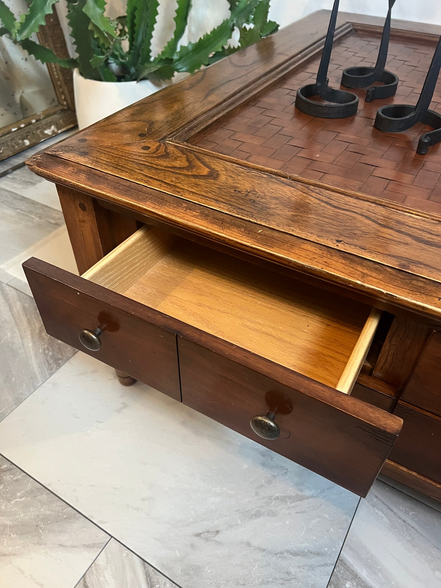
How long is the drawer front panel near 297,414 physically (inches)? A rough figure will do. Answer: 9
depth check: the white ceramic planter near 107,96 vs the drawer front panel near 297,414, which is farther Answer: white ceramic planter
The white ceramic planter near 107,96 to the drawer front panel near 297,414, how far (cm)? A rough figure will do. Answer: 90
